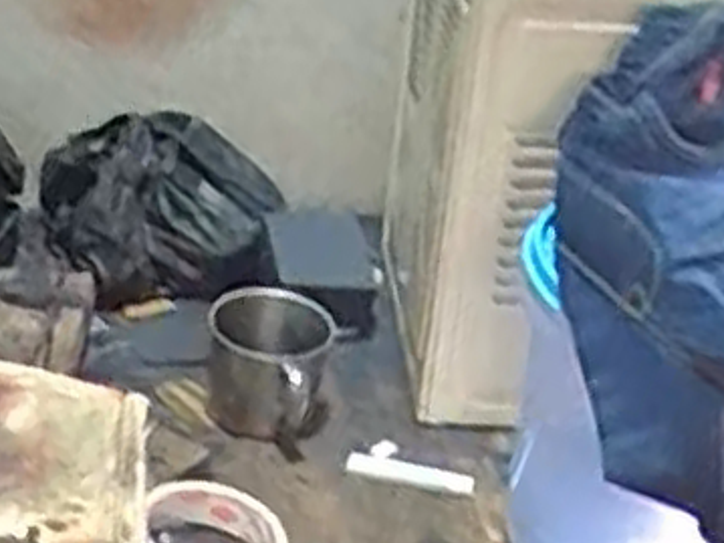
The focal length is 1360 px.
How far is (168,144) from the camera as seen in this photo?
3.453 feet

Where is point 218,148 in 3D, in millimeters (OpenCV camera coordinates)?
(-114, -98, 1079)

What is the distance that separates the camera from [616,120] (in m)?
0.75

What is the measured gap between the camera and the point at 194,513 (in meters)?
0.82

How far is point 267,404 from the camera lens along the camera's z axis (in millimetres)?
893

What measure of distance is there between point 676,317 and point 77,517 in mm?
333

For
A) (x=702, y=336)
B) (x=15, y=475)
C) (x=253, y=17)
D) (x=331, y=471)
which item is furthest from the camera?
(x=253, y=17)

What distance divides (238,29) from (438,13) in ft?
1.03

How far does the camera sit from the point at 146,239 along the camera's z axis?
1041 millimetres

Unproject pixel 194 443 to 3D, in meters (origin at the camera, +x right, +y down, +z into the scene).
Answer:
(-0.110, 0.113, 0.885)

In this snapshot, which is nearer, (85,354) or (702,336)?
(702,336)

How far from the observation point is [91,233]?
1034mm

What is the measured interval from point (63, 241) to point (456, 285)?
0.32m

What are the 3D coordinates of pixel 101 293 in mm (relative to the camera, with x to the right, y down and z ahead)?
(-195, 17, 1005)

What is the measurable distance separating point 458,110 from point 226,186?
24.5 cm

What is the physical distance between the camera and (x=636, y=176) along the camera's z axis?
27.47 inches

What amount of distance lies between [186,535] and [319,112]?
484 mm

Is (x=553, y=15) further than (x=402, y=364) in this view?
No

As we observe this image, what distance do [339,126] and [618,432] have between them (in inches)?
22.49

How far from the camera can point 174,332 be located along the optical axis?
101.5 centimetres

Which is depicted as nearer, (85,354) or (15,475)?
(15,475)

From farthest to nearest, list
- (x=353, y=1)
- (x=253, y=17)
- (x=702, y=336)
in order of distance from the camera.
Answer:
(x=253, y=17) > (x=353, y=1) > (x=702, y=336)
